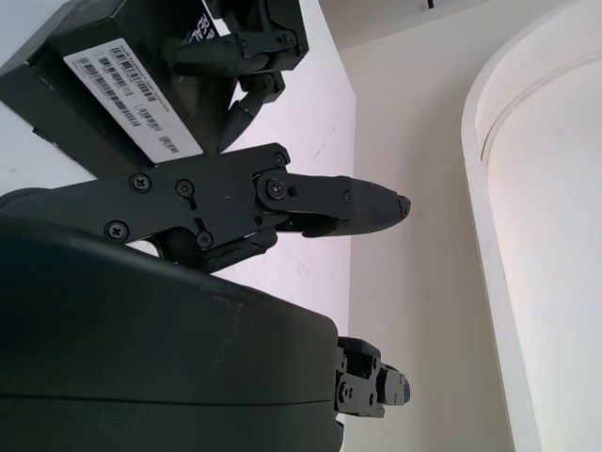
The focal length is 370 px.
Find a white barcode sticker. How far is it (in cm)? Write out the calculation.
Location: (127, 94)
Edge pixels: (92, 48), (185, 157)
Size in pixels = sqrt((185 - 92)^2 + (157 - 48)^2) = 143 px
Actual size ≈ 8.3 cm
Depth = focal length * actual size / size in pixels = 370 * 8.3 / 143 = 21.5 cm
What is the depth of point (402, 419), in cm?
59.5
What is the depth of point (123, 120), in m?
0.226
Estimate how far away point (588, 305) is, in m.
0.560
